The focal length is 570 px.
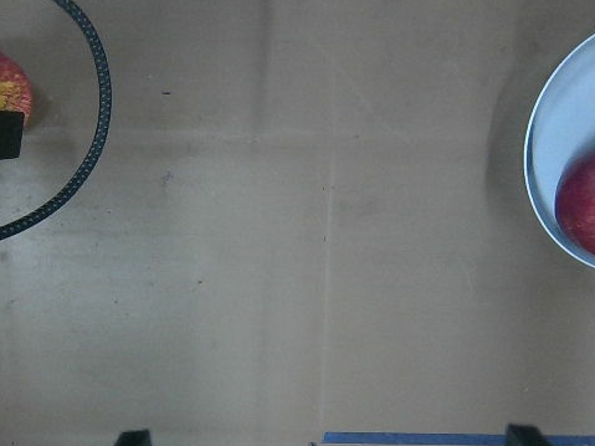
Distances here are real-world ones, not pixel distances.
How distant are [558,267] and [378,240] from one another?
140 mm

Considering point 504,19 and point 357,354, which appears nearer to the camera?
point 504,19

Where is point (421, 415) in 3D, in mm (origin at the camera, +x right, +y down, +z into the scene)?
(100, 155, 462)

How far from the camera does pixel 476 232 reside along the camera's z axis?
43.5 centimetres

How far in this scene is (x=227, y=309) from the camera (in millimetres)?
442

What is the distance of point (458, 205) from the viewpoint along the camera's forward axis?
1.413ft

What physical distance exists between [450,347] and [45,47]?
0.374m

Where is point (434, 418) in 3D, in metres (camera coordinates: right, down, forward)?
(0.110, 0.157, 0.462)

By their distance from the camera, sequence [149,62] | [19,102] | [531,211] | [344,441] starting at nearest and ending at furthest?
[19,102] → [149,62] → [531,211] → [344,441]

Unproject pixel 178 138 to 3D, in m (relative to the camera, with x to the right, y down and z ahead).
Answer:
(-0.087, -0.061, 0.417)

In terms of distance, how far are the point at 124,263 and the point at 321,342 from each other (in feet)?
0.533

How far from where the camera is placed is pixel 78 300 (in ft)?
1.434

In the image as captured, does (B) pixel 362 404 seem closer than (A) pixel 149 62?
No

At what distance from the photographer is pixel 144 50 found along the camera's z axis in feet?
1.329

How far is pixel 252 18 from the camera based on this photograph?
0.403m

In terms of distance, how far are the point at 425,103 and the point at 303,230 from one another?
12.8 centimetres

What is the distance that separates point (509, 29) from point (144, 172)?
280 millimetres

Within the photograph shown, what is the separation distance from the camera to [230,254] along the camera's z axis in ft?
1.422

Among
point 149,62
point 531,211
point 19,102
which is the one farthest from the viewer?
point 531,211

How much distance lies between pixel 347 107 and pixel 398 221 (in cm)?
9.3

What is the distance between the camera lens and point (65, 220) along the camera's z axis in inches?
16.76

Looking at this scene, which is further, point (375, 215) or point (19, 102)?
point (375, 215)

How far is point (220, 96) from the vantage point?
1.352 feet
